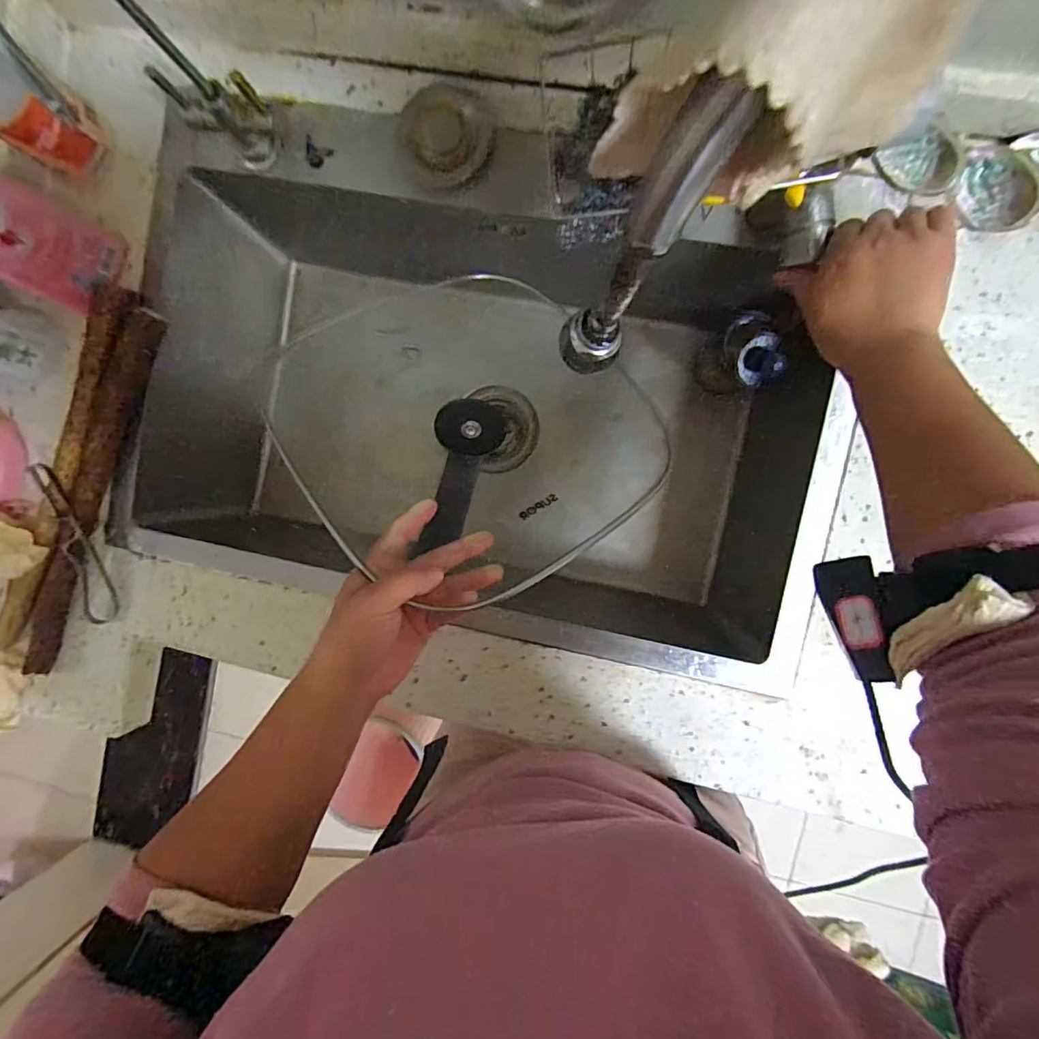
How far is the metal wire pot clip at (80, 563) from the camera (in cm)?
52.2
